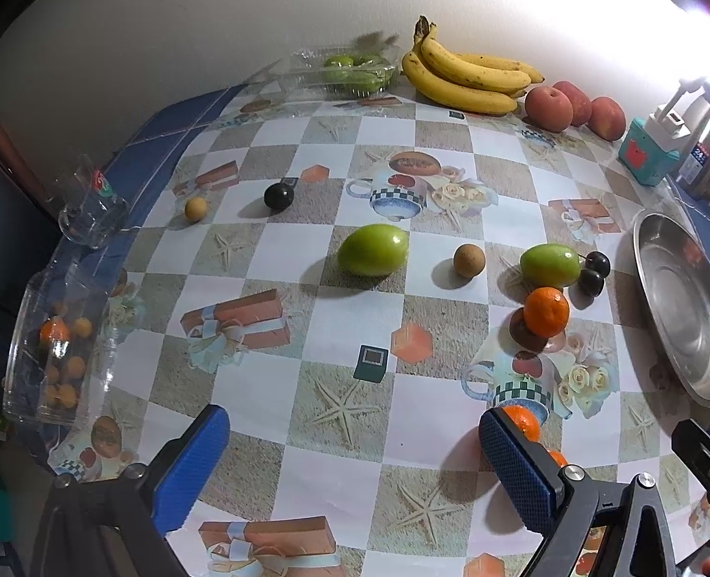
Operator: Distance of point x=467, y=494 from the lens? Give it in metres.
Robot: 0.152
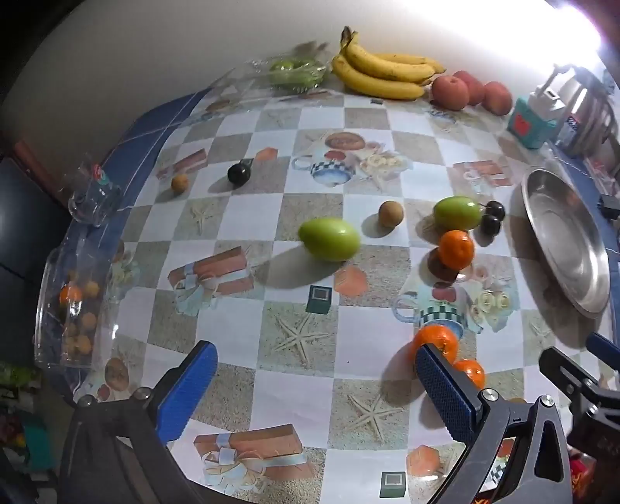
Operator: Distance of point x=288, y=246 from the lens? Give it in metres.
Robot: 0.225
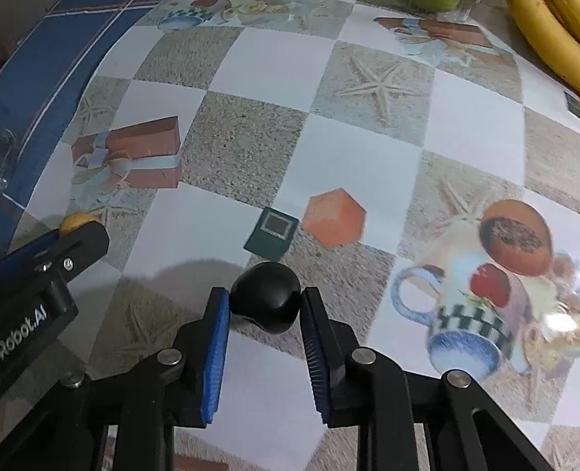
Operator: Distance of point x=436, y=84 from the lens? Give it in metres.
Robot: 0.166
